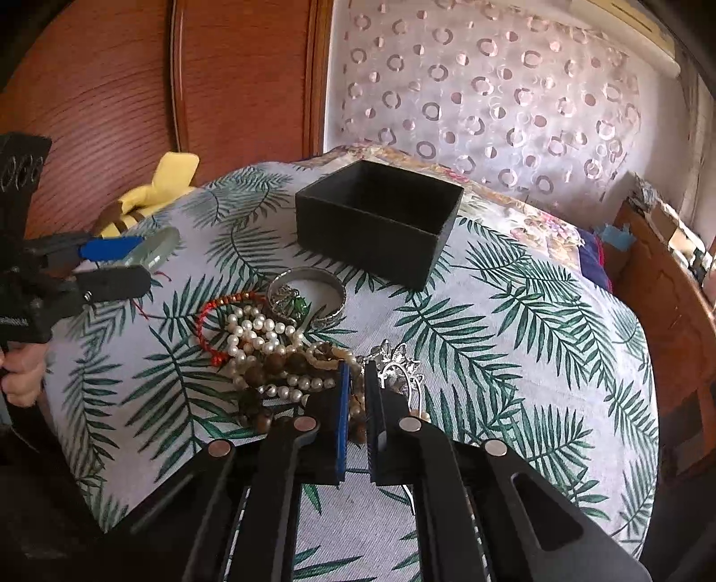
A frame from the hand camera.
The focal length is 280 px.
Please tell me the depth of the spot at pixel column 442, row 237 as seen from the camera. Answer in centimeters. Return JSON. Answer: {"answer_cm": 22.0}
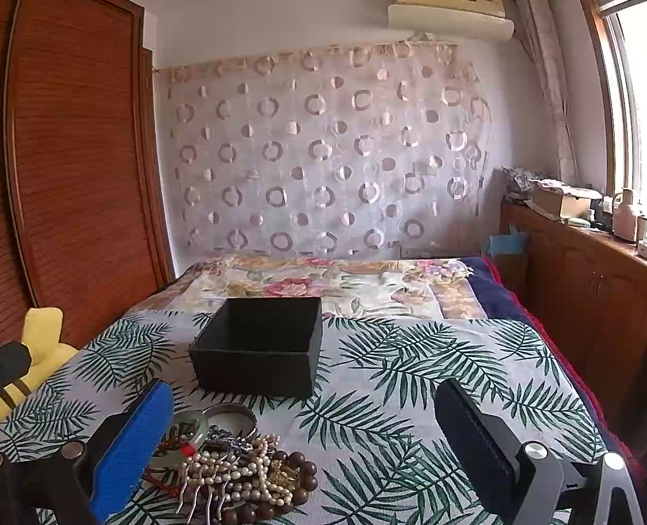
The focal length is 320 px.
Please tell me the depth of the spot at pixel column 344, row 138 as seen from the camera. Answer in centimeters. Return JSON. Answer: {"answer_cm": 205.7}
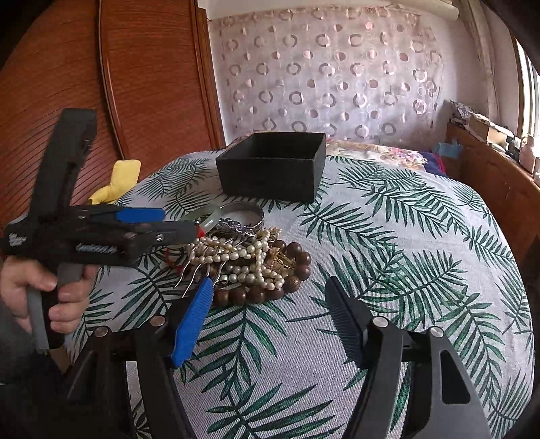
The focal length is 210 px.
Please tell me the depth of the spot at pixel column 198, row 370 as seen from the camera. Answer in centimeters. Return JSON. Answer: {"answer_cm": 11.3}
